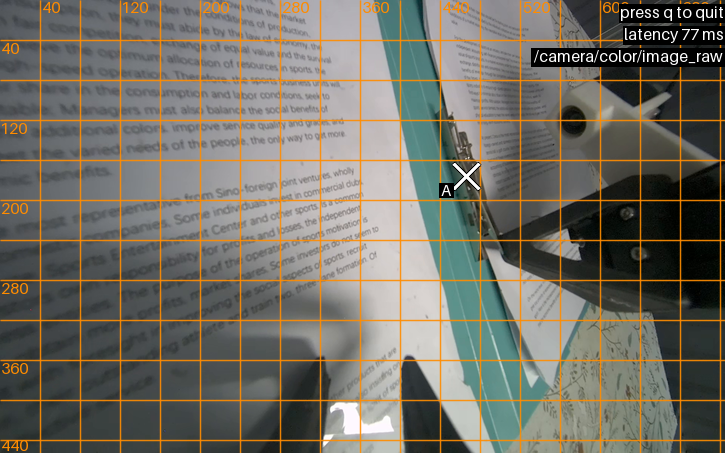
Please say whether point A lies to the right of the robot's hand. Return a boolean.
true
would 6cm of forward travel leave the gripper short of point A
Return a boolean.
true
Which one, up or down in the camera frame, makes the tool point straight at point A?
up
